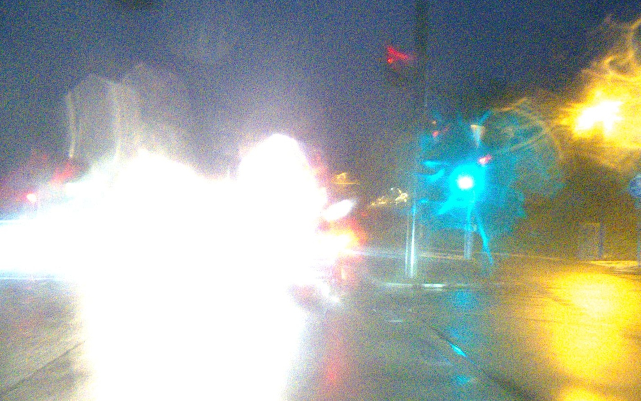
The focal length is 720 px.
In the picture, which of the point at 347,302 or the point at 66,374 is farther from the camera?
the point at 347,302

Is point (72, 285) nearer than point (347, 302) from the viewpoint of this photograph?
No

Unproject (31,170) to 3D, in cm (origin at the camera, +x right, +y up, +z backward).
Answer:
(-1090, 109, -2707)

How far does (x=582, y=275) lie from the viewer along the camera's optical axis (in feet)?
61.5

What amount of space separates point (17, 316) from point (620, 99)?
691 inches

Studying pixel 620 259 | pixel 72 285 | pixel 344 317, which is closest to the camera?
pixel 344 317

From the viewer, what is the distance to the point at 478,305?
12010mm

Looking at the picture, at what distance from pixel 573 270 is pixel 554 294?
6929 millimetres

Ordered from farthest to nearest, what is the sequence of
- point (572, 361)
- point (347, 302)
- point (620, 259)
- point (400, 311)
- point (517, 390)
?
point (620, 259)
point (347, 302)
point (400, 311)
point (572, 361)
point (517, 390)

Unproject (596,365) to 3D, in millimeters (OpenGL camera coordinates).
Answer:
(2821, -1607, -7440)

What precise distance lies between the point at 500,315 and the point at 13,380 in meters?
7.01

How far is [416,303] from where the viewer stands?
12250 mm

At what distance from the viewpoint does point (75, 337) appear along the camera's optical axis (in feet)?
28.3

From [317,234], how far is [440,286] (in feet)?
14.8

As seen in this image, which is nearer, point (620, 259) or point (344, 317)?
point (344, 317)

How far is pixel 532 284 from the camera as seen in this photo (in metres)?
16.3

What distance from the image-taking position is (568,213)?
33.4 metres

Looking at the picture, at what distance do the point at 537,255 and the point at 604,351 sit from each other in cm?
2060

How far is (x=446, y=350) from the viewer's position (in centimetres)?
802

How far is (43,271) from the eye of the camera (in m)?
17.6

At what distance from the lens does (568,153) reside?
42.3 meters

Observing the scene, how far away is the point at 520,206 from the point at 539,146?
5692 millimetres

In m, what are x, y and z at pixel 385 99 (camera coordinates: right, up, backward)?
(1.99, 2.91, -22.07)
